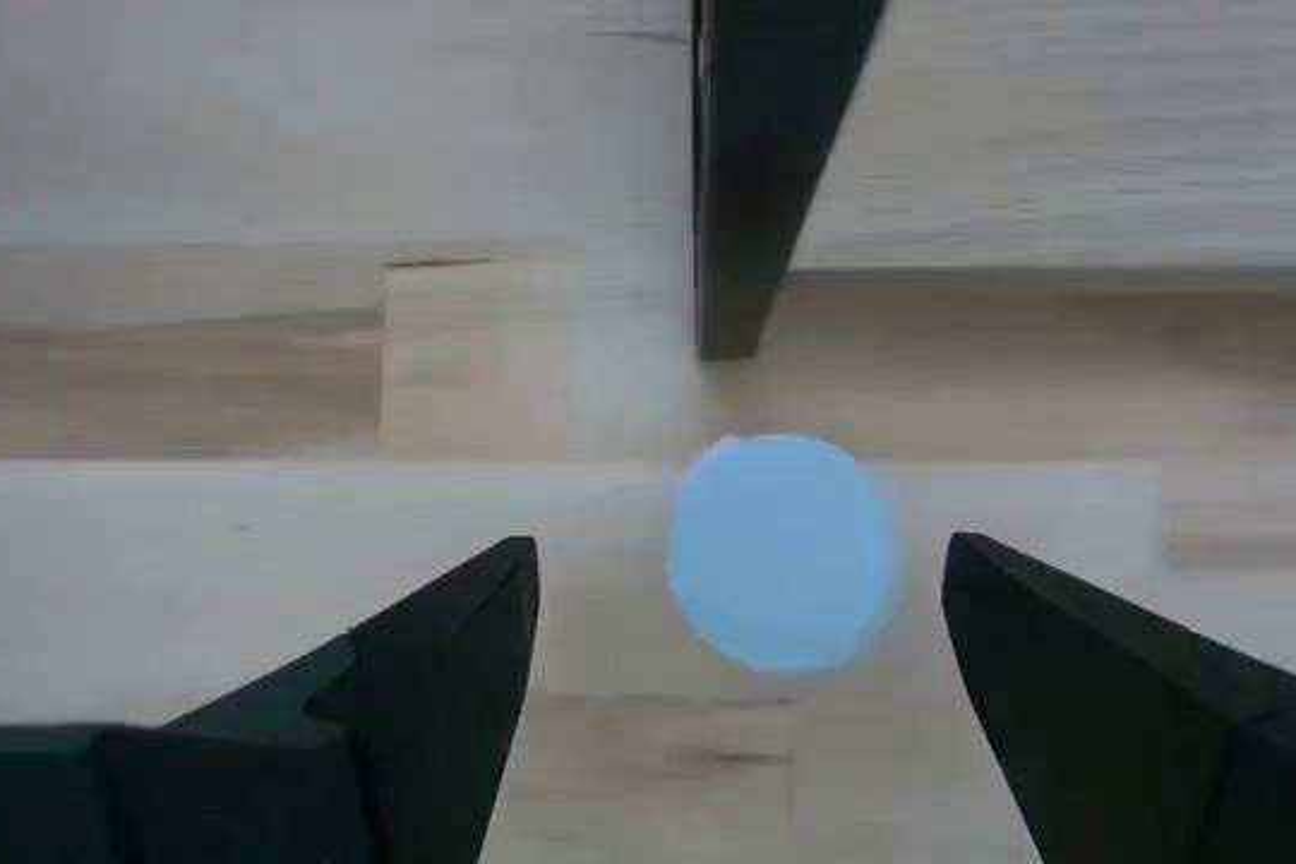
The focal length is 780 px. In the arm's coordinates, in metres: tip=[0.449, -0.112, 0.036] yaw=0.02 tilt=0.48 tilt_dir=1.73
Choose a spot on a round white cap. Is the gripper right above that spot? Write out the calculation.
Round white cap: pixel (781, 548)
Spot straight below the gripper: (744, 567)
Gap right in the image ≈ 0.004 m
Gap up in the image ≈ 0.003 m
Image right, in the arm's axes = (cos(yaw), sin(yaw)) = (cos(0.02), sin(0.02)) = (1.000, 0.020)
Image up, in the arm's axes = (-sin(yaw), cos(yaw)) = (-0.020, 1.000)
Move = gap right × image right + gap up × image up = 0.004 × (1.000, 0.020) + 0.003 × (-0.020, 1.000) = (0.004, 0.003) m
Goal = tip + move = (0.449, -0.112) + (0.004, 0.003) = (0.453, -0.109) m
Length of the move = √(0.004² + 0.003²) = 0.005 m
Lined up (within 0.02 m)? 0.005 < 0.02, so yes
